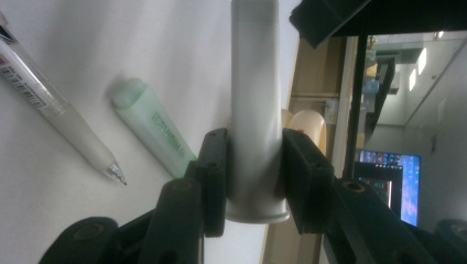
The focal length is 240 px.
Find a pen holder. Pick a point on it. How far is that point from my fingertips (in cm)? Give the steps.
Where the fingertips would meet: pixel (252, 145), depth ~ 11.2 cm
Pen holder: pixel (140, 110), depth ~ 14.2 cm
Forward = object depth - fingertip depth = 14.2 - 11.2 = 3.0 cm
Right of the fingertips ~ -6.4 cm
Down from the fingertips ~ -1.9 cm
Total distance = sqrt(forward**2 + right**2 + down**2) = sqrt(3.0**2 + (-6.4)**2 + (-1.9)**2) = 7.3 cm
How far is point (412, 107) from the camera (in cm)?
360.9
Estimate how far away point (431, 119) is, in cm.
345.5
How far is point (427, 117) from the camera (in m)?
3.479
